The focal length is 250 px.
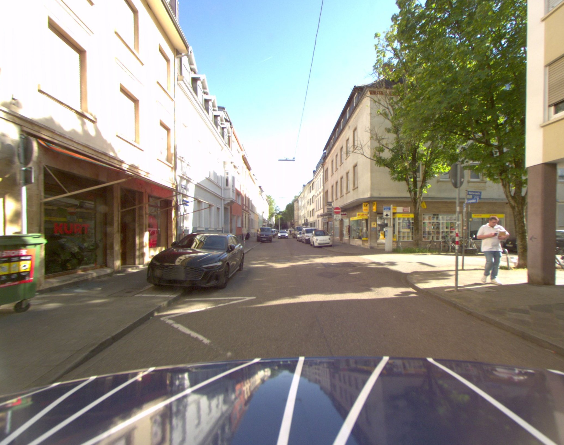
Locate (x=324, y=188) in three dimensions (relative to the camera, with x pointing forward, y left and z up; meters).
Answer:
(38.81, -6.93, 5.29)

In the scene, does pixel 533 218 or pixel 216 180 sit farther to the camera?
pixel 216 180

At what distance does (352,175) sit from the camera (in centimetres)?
2287

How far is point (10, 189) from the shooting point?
5307 mm

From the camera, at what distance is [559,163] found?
5.28 meters

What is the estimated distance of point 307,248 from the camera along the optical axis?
21794 mm

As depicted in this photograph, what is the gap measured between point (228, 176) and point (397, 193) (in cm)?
1452

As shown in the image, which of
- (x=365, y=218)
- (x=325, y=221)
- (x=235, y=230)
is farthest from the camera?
(x=325, y=221)

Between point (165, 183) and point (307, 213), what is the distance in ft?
191

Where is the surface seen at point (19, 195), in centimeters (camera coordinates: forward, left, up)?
(522, 494, 51)

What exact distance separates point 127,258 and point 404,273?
10.5 metres

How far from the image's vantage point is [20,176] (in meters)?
5.13

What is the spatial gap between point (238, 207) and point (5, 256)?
2579 cm

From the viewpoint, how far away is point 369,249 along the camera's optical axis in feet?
58.1

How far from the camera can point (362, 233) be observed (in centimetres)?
1990

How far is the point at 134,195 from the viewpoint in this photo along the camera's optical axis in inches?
382

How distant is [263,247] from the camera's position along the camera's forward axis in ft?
76.7

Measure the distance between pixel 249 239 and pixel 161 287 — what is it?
1170 inches

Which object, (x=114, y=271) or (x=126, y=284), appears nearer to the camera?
(x=126, y=284)

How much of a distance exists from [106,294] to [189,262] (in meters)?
2.21

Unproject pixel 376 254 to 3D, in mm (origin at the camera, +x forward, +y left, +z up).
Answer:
(15272, -6112, -2024)

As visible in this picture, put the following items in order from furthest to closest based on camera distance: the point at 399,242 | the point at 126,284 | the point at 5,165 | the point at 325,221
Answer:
1. the point at 325,221
2. the point at 399,242
3. the point at 126,284
4. the point at 5,165

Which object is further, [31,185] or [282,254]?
[282,254]
